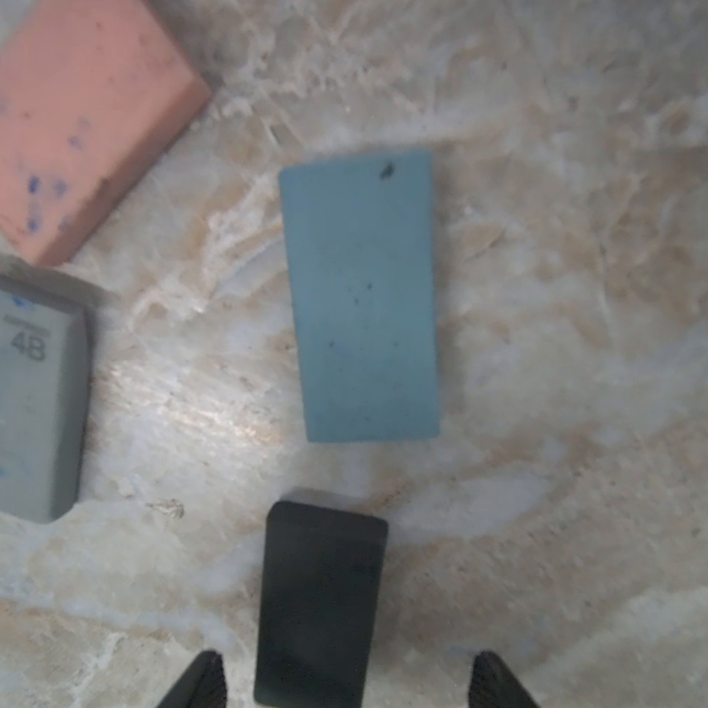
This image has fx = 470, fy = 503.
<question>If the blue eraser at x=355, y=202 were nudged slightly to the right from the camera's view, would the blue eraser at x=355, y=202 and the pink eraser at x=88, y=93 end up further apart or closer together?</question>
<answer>further apart</answer>
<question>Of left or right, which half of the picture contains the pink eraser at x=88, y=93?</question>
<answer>left</answer>
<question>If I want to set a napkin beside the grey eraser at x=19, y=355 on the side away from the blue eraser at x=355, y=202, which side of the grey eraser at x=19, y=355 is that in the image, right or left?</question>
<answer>left</answer>
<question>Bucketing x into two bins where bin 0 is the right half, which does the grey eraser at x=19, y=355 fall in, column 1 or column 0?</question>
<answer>column 1</answer>
